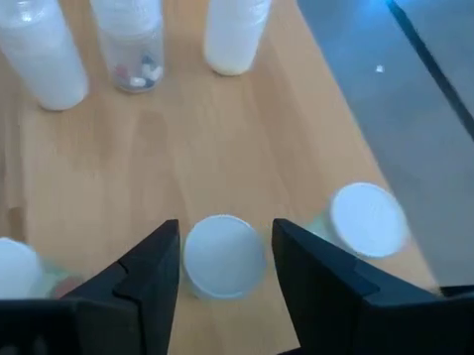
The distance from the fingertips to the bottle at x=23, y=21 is 121 mm.
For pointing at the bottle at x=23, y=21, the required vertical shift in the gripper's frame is up.
